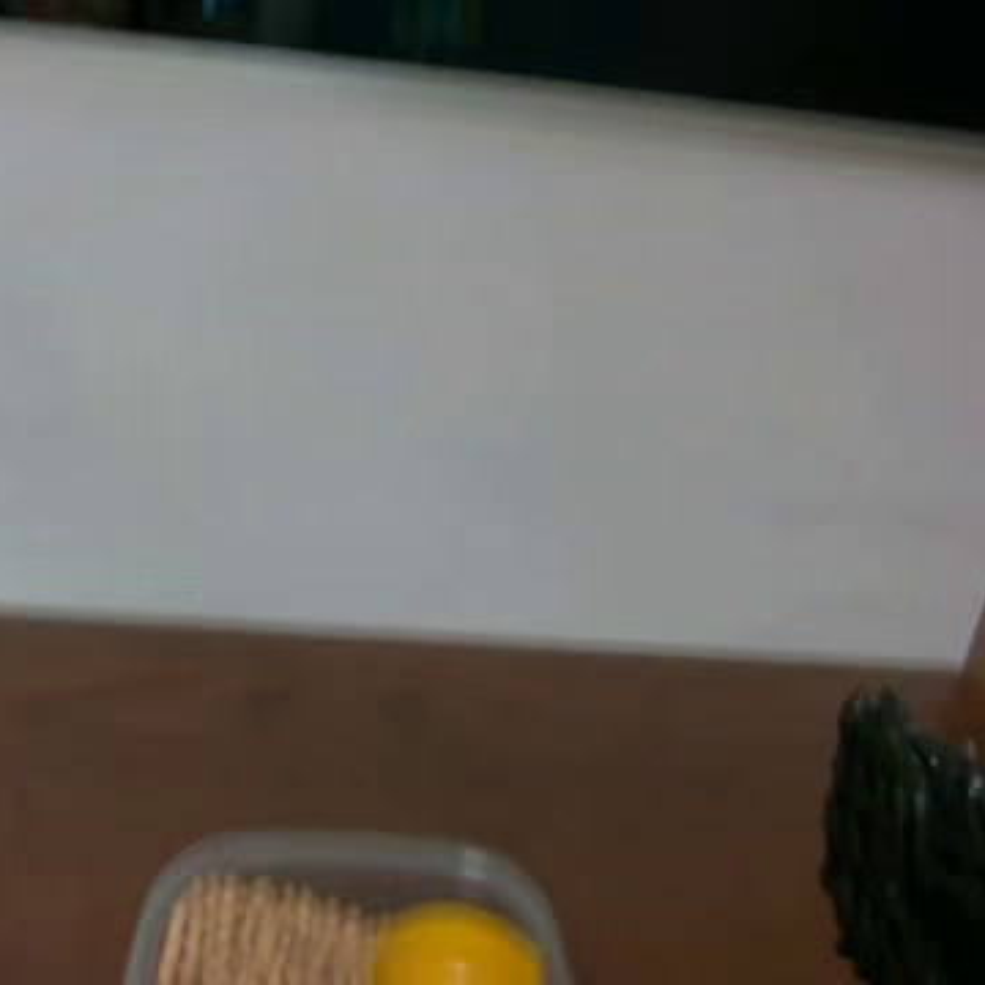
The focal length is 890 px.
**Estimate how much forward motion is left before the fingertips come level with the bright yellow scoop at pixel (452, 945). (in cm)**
16.8

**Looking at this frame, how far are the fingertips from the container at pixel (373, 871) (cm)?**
30.5

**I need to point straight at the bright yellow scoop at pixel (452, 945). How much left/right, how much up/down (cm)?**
right 3.2, down 23.5

